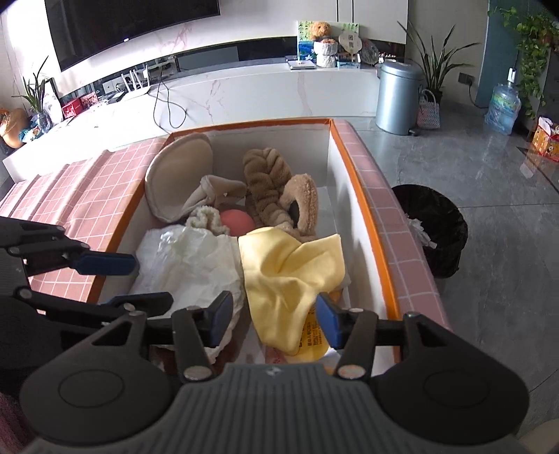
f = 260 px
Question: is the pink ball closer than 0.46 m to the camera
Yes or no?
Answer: Yes

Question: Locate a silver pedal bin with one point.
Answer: (398, 98)

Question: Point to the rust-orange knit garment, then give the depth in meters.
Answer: I can't see the rust-orange knit garment here.

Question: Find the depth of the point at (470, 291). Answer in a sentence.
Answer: The point at (470, 291) lies at roughly 0.644 m from the camera.

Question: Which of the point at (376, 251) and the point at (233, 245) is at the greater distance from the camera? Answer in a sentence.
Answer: Comparing the point at (376, 251) with the point at (233, 245), the object at greater depth is the point at (233, 245).

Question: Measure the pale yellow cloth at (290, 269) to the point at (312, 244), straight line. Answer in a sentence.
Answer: The estimated distance from the point at (312, 244) to the pale yellow cloth at (290, 269) is 0.023 m.

